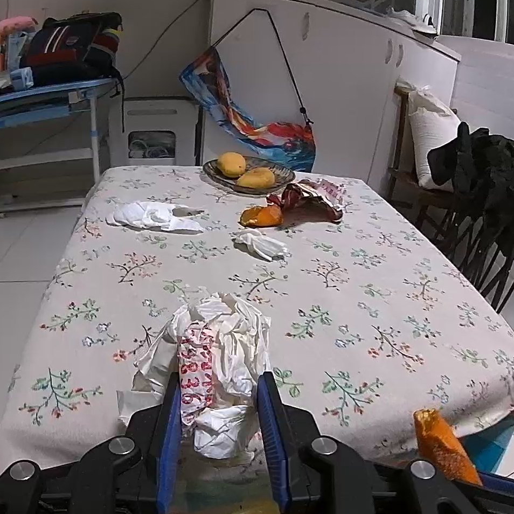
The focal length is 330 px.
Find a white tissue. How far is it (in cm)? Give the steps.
Location: (140, 215)
Edge pixels: (111, 212), (189, 219)
Span in the image = √((189 − 111)² + (219 − 212)²) = 78 px
Actual span ≈ 9.8 cm
Distance from the camera = focal length × actual span ÷ span in the image = 330 × 9.8 ÷ 78 = 41.5 cm
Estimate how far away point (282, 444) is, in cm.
7.8
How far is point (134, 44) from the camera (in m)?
1.111
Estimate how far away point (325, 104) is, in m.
1.163
